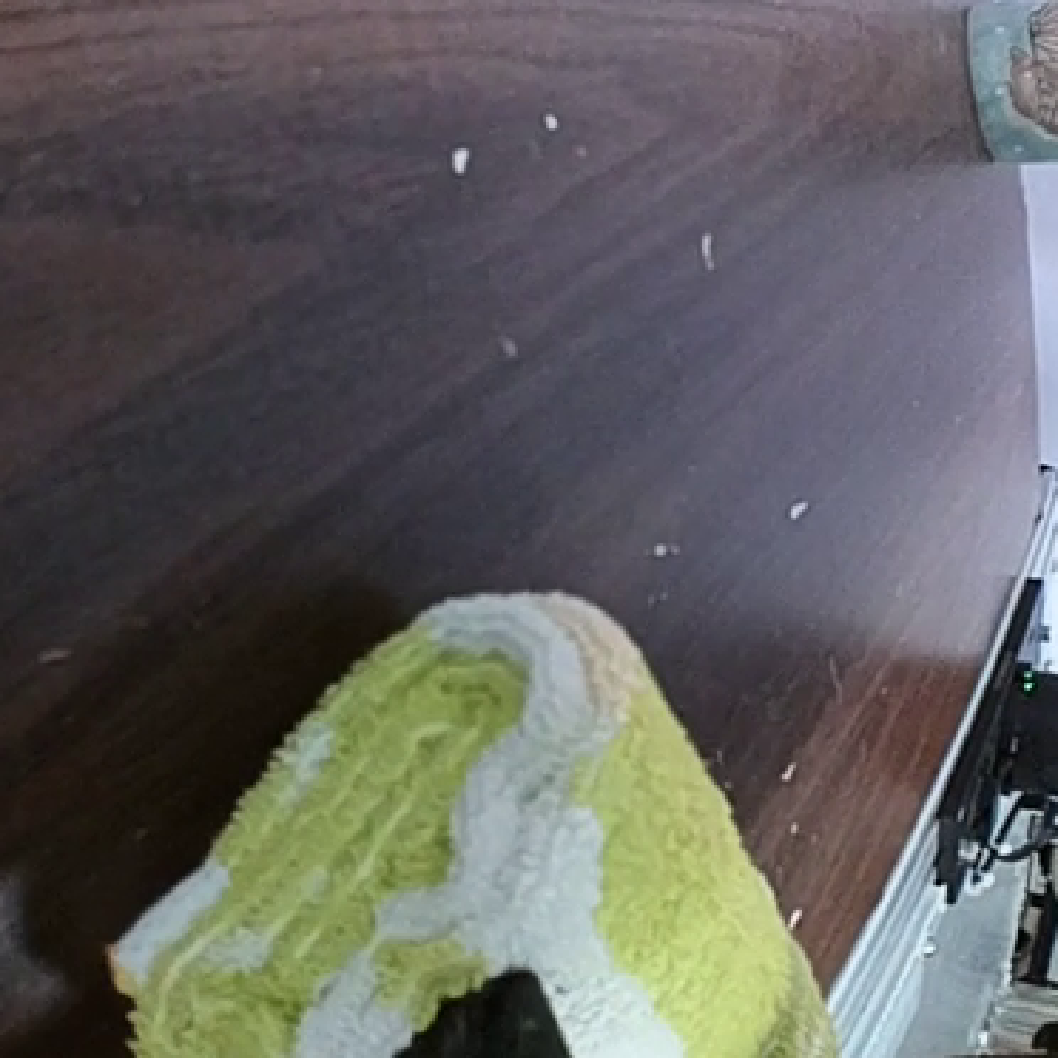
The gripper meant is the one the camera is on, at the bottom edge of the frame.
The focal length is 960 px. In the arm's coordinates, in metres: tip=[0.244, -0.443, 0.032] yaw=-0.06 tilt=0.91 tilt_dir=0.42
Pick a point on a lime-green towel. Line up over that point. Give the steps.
Lime-green towel: pixel (496, 803)
Going straight down, the gripper lands at: (325, 939)
Error right in the image ≈ -0.005 m, after correcting for the viewing angle (in raw pixels, the point is right of the landing spot)
Error up in the image ≈ 0.028 m
Image right, in the arm's axes = (cos(yaw), sin(yaw)) = (cos(-0.06), sin(-0.06)) = (0.998, -0.060)
Image up, in the arm's axes = (-sin(yaw), cos(yaw)) = (0.060, 0.998)
Move = error right * image right + error up * image up = -0.005 * (0.998, -0.060) + 0.028 * (0.060, 0.998) = (-0.003, 0.028) m
New position = tip + move = (0.244, -0.443) + (-0.003, 0.028) = (0.241, -0.415) m
Length of the move = sqrt((-0.003)^2 + 0.028^2) = 0.028 m
Lined up to begin with (within 0.02 m)? 0.028 >= 0.02, so no
